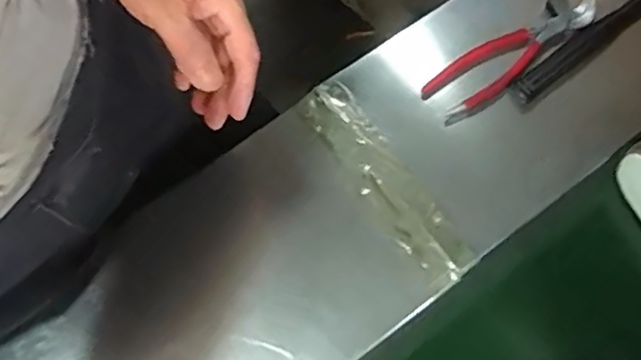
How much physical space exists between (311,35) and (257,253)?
0.959m

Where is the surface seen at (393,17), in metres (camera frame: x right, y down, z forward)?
(0.147, -0.328, 1.257)

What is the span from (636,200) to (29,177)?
18.77 inches

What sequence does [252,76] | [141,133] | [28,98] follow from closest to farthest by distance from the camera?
[28,98] → [252,76] → [141,133]

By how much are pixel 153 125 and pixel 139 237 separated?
149mm

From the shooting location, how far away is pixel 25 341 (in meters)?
0.587

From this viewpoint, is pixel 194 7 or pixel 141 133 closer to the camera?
pixel 194 7

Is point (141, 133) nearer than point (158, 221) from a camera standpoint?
Yes

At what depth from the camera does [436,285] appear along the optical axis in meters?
0.553

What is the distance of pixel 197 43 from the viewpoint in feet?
1.297

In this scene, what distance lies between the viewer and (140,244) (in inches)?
27.21

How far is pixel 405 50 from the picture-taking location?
0.664 metres

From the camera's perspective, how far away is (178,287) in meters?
0.677

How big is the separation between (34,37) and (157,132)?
223mm

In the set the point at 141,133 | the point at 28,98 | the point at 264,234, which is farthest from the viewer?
the point at 264,234

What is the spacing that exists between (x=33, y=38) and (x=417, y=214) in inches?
13.00

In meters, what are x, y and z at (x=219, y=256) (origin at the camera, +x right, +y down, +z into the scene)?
(-0.101, 0.076, 0.689)

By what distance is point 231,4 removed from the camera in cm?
39.9

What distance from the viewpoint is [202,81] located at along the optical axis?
0.411 metres

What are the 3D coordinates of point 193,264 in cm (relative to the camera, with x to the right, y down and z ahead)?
(-12.6, 8.4, 68.7)

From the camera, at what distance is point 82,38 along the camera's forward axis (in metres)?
0.428

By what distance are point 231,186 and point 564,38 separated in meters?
0.384
